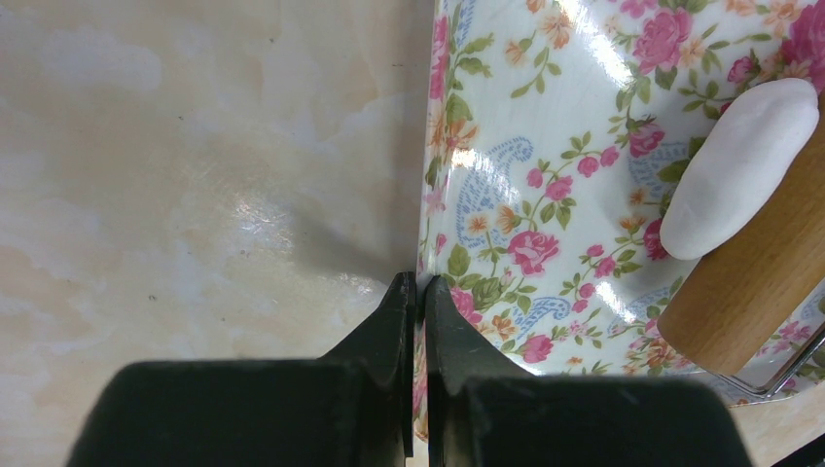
Input: Suppose the wooden rolling pin stays put and the gripper edges left from the camera's view. Does the gap between them shrink?
Output: no
Input: If the image were displayed upside down on a monitor, which of the wooden rolling pin or the white dough would a viewer see further up the screen?
Output: the wooden rolling pin
Input: Suppose the picture is shown in a mirror. Does the wooden rolling pin then appear on the right?
Output: no
